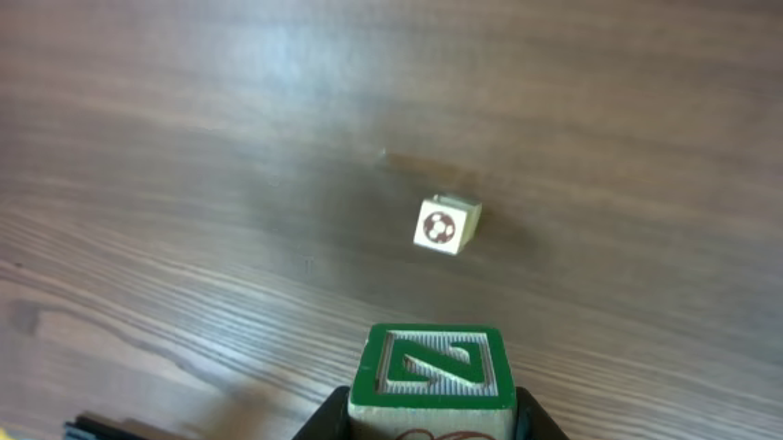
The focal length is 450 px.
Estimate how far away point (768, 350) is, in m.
0.34
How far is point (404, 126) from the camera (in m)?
0.38
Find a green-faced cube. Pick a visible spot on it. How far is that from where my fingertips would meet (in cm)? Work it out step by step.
Where the fingertips would meet: at (432, 408), depth: about 9.5 cm
Green-faced cube: at (433, 399), depth: about 8.0 cm
Forward = object depth - fingertip depth = 8.0 - 9.5 = -1.5 cm
Right of the fingertips: about 0.0 cm
Down from the fingertips: about -0.7 cm
Total distance = sqrt(forward^2 + right^2 + down^2) = sqrt((-1.5)^2 + 0.0^2 + (-0.7)^2) = 1.7 cm
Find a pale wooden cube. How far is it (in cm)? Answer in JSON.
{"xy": [448, 213], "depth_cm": 29.1}
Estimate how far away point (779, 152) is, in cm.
32.0
